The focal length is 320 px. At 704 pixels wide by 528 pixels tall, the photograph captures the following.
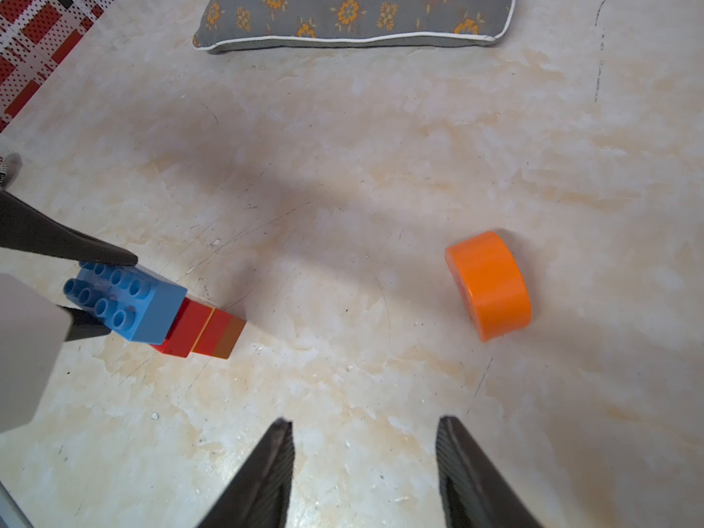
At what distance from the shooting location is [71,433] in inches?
11.03

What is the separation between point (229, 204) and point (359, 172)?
0.440 feet

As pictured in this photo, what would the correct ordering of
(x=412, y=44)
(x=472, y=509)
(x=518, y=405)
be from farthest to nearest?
1. (x=412, y=44)
2. (x=518, y=405)
3. (x=472, y=509)

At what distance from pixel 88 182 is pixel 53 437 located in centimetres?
27.0

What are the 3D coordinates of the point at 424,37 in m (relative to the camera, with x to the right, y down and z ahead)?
(0.070, -0.205, 0.311)

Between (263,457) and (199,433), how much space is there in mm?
208

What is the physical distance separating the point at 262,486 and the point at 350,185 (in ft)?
0.816

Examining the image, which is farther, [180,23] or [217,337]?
[180,23]

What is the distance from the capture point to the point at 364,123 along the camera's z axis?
1.031 ft

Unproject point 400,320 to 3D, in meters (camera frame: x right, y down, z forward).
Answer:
(0.036, 0.038, 0.236)

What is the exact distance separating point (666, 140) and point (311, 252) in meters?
0.278

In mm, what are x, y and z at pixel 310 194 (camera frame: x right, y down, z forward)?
(-38, -61, 301)

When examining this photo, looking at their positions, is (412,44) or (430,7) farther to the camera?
(412,44)

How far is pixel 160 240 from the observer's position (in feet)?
1.092

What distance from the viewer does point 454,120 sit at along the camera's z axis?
286mm

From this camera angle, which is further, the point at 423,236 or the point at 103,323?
the point at 423,236

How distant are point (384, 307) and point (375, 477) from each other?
0.103 m

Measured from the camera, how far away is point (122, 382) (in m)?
0.284

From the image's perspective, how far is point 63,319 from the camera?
90 millimetres

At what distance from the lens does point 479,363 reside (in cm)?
21.1

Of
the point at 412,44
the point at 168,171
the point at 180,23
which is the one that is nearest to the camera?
the point at 412,44

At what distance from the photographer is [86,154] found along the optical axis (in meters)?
0.428

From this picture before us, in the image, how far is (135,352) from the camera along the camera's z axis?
0.959 feet
